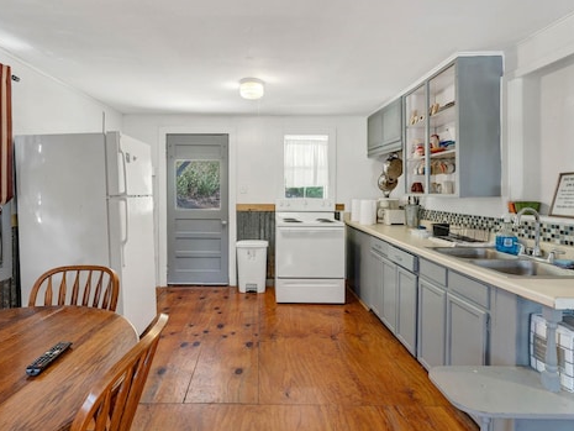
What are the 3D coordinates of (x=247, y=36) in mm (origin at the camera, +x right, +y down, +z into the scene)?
(-263, -1168, 2212)

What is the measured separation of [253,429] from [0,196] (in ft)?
7.18

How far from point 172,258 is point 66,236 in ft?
7.06

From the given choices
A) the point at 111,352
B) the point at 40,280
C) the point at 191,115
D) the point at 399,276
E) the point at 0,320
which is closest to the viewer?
the point at 111,352

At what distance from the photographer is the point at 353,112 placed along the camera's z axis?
14.9ft

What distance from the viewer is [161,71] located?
2803mm

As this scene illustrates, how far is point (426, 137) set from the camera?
310 cm

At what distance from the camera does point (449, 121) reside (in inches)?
122

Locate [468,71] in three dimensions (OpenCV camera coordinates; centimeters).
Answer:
(131, -106, 261)

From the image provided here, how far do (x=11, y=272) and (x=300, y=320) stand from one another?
246 centimetres

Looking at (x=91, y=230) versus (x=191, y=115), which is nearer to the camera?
(x=91, y=230)

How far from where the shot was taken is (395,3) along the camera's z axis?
1870 millimetres

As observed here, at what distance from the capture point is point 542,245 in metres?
2.33

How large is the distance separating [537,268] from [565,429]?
0.82 metres

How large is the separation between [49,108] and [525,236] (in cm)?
383

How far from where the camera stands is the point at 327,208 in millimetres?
4704

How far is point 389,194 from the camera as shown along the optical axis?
4522 mm

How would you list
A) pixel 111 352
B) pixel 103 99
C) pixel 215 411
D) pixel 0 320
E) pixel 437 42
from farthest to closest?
pixel 103 99
pixel 437 42
pixel 215 411
pixel 0 320
pixel 111 352

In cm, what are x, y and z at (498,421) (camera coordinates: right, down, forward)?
(99, 97, 178)

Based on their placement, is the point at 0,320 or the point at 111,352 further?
the point at 0,320

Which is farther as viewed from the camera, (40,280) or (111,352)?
(40,280)

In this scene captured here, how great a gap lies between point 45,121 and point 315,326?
3011 mm

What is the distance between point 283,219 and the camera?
4.33 meters
